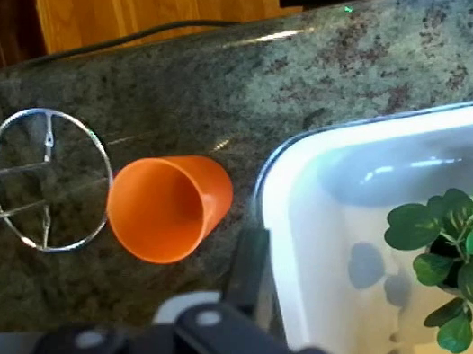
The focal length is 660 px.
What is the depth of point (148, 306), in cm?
58.5
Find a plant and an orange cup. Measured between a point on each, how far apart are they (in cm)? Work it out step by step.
Plant: pixel (470, 230), depth: about 57.9 cm
Orange cup: pixel (170, 191), depth: about 52.3 cm
Difference across the image: about 25.3 cm
Depth difference = 57.9 - 52.3 = 5.6 cm
Distance = sqrt(difference across the image^2 + depth difference^2) = sqrt(25.3^2 + 5.6^2) = 25.9 cm
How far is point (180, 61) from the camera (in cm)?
53.3
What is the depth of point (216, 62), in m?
0.53
